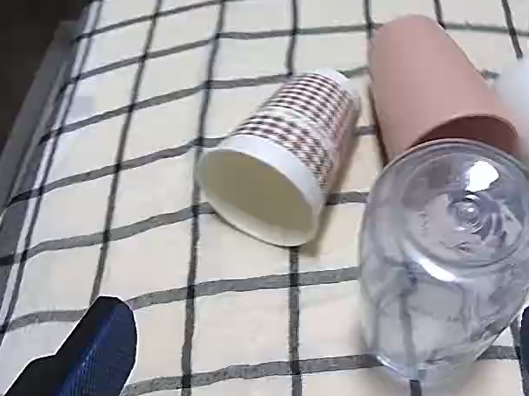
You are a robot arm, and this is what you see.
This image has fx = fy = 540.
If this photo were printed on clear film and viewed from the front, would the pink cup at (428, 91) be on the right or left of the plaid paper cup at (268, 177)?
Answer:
right
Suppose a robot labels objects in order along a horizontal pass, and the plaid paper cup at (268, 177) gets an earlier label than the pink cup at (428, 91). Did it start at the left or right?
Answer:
left
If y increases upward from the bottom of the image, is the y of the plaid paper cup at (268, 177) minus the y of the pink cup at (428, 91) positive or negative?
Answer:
negative
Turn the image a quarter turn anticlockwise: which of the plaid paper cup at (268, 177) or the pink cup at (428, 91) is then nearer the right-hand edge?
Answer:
the plaid paper cup
